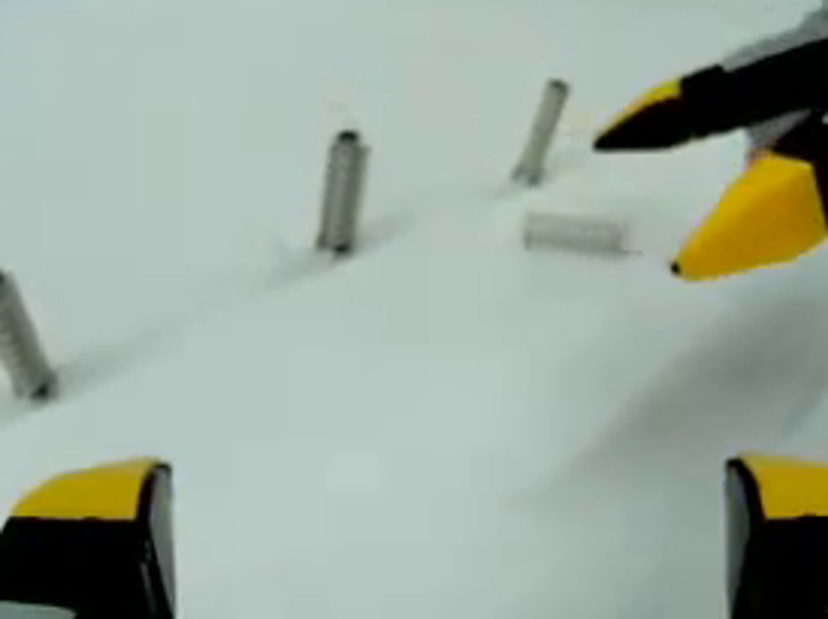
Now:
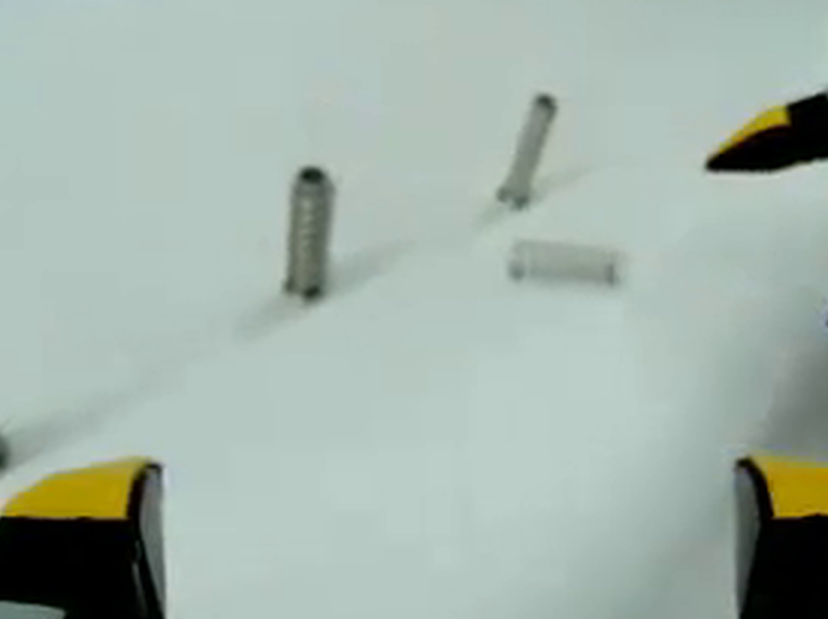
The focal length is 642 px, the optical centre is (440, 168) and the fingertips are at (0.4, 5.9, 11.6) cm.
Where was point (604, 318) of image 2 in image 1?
[609, 288]
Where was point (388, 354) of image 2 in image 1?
[410, 306]
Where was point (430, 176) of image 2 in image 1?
[450, 152]
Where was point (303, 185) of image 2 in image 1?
[340, 146]
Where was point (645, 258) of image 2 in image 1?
[647, 232]
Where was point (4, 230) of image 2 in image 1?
[50, 187]
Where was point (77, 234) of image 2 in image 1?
[120, 191]
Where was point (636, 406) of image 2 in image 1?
[638, 367]
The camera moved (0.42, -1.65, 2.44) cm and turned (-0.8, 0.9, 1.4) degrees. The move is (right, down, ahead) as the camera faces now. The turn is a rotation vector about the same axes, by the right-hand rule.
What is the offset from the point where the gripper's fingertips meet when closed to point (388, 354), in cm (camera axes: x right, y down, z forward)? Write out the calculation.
Same point in image 1: (410, 306)
Lens distortion: too large to triangulate
Depth ≈ 23.2 cm
Right of the camera ≈ -1.9 cm
Down from the camera ≈ 7.0 cm
From the fingertips = (right, down, depth) − fingertips = (-1.9, 7.0, 23.2) − (0.4, 5.9, 11.6) = (-2.3, 1.1, 11.6) cm
Would the fingertips close on that exact spot? no
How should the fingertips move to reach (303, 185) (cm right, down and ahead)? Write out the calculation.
Same point in image 1: (340, 146)
Lens distortion: small
With the camera's turn undone = (340, 146) rotated by (0.8, -0.9, -1.4) degrees = (329, 140)
Shift in y = 140 − 185 = -45 px
Pixels from centre = 140 − 168 = -28 px
Depth = (focal length × move down − pixels from centre × move ahead) ÷ shift = (642 × (-1.65) − (-28) × 2.44) ÷ (-45) = (-1059.3 − (-68.32)) ÷ (-45) = -990.98 ÷ (-45) = 22.0 cm
Right of the camera = (x − centre x) × depth ÷ focal length = (303 − 440) × 22.0 ÷ 642 = -4.7 cm
Down from the camera = (y − centre y) × depth ÷ focal length = (185 − 168) × 22.0 ÷ 642 = 0.6 cm
From the fingertips = (right, down, depth) − fingertips = (-4.7, 0.6, 22.0) − (0.4, 5.9, 11.6) = (-5.1, -5.3, 10.4) cm
Would the fingertips close on that exact spot? no
